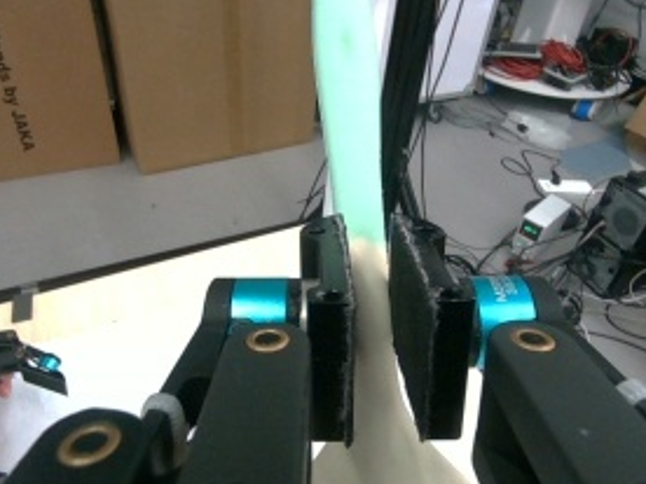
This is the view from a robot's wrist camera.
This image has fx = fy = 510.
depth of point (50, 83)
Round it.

Roughly 6 ft

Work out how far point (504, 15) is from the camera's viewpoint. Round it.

Roughly 9 ft

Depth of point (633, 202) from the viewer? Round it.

Roughly 5 ft

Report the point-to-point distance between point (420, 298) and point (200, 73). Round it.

Roughly 6 ft

